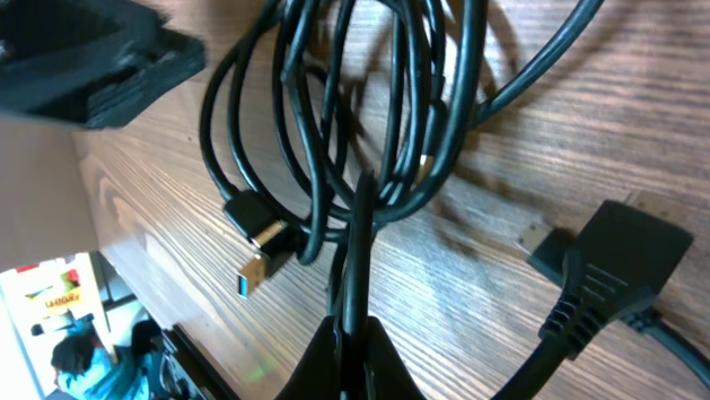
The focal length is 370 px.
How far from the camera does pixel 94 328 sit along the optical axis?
73.13 inches

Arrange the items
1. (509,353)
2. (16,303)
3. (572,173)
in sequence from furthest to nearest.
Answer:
1. (16,303)
2. (509,353)
3. (572,173)

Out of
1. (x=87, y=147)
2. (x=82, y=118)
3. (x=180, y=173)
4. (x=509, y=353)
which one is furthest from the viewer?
(x=87, y=147)

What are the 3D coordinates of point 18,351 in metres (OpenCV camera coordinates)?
(-1.765, 0.797, 1.899)

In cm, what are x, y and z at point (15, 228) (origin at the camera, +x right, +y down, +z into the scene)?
(-61.1, 5.2, 64.9)

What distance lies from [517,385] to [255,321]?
268mm

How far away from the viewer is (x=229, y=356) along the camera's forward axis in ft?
1.26

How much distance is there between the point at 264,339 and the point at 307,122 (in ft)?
0.77

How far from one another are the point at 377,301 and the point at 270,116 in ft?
0.42

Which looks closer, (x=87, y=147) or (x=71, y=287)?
(x=87, y=147)

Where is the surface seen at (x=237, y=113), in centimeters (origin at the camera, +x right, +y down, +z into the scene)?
(-6.2, -4.6, 19.4)

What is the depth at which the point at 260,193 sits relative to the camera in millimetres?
177

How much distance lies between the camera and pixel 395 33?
0.14 metres

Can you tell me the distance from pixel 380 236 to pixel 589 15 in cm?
12.3

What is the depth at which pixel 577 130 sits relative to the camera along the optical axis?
0.12 meters

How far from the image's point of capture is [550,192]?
12.6 cm

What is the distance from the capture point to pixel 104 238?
2.293 ft

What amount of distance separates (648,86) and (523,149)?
38 millimetres

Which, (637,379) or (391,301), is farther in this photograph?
(391,301)

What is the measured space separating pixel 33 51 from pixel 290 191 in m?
0.14

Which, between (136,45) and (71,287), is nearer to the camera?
(136,45)

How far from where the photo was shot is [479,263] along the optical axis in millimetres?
152

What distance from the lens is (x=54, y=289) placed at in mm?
1751
